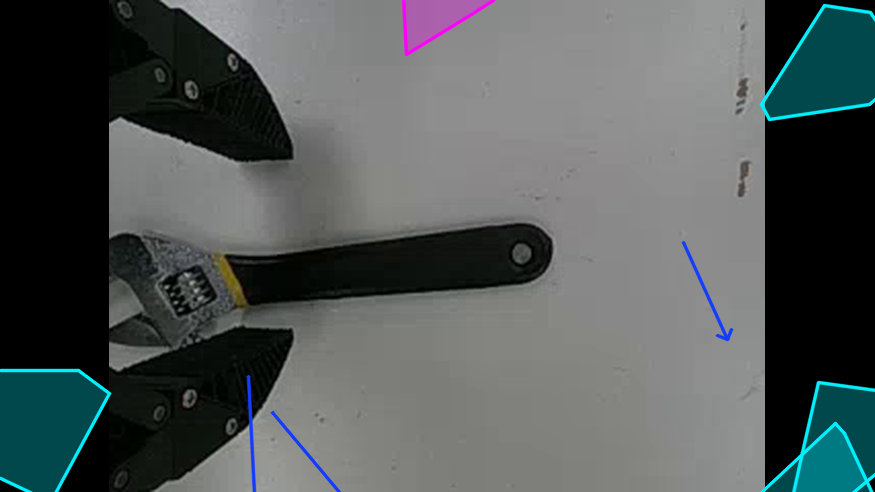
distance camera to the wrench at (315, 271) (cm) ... 18
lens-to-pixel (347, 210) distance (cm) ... 19
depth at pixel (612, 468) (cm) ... 20
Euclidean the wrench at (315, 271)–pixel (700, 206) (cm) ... 17
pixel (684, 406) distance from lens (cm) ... 20
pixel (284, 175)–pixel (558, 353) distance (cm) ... 14
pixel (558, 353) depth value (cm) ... 20
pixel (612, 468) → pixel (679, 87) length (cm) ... 17
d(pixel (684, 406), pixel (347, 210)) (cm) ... 17
